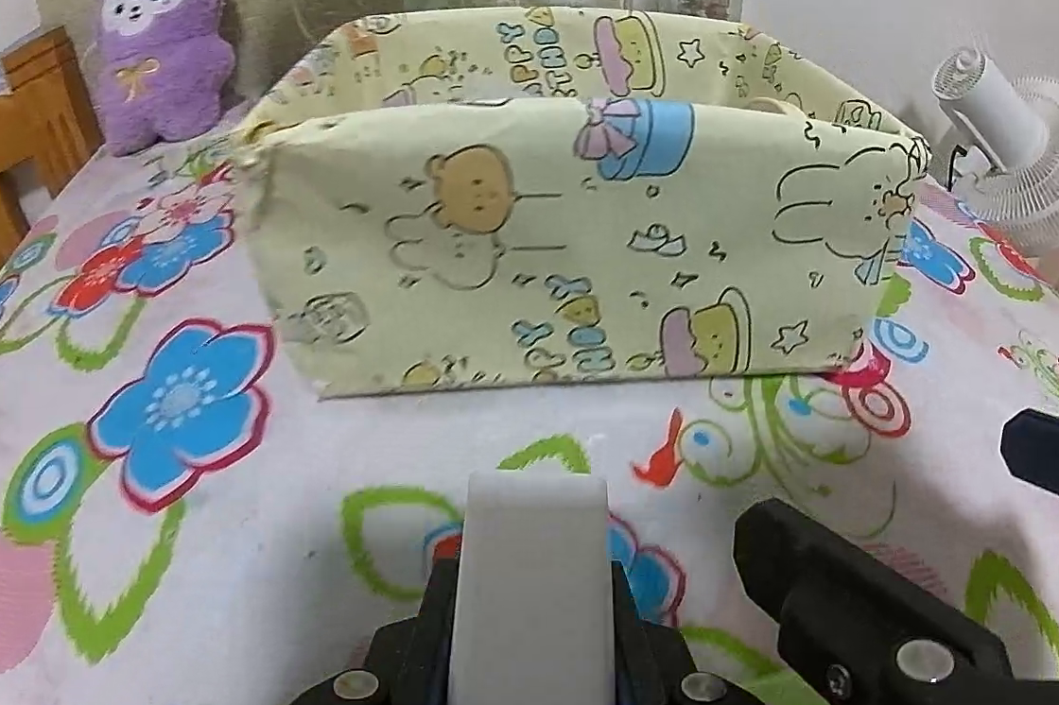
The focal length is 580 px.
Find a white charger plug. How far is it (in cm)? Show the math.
Pixel: (530, 588)
Edges: (450, 647), (614, 647)
Size in pixels = 614 − 450 = 164 px
Actual size ≈ 2.5 cm
Depth = focal length × actual size / size in pixels = 580 × 2.5 / 164 = 8.8 cm
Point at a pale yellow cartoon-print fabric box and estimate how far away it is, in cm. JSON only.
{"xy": [582, 238], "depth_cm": 14.4}
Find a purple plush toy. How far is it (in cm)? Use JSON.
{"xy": [162, 30], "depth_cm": 32.5}
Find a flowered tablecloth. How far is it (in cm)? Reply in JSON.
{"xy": [233, 569], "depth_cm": 15.4}
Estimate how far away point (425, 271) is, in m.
0.153
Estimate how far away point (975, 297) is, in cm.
24.0
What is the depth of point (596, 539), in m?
0.096
